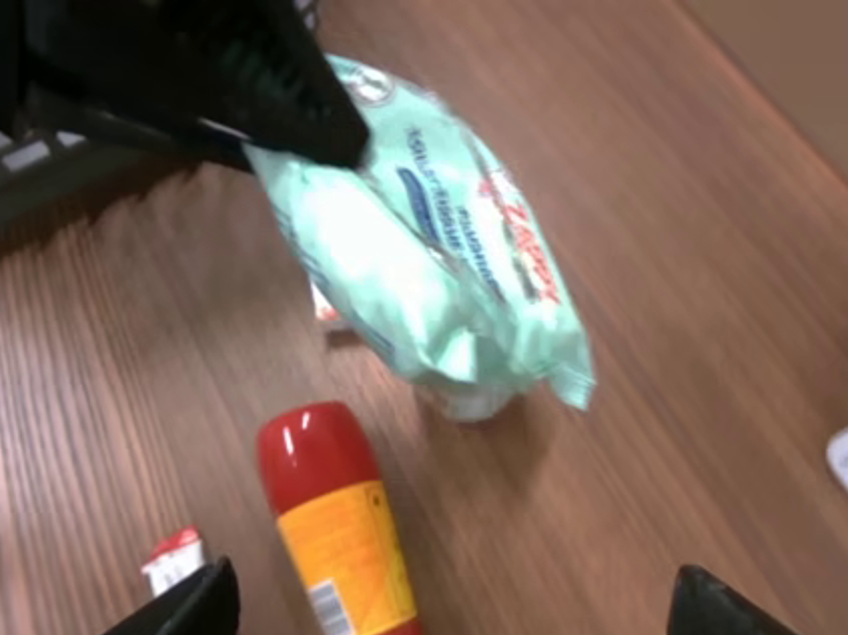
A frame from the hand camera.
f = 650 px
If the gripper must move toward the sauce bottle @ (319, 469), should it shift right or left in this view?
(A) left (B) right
A

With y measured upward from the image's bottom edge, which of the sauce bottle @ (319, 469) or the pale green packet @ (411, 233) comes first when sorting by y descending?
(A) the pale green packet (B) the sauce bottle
A

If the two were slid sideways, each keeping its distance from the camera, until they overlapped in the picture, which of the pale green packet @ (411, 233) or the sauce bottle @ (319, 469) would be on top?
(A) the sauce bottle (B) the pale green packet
B

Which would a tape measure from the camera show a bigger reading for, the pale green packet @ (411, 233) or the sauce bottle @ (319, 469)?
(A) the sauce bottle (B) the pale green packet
A

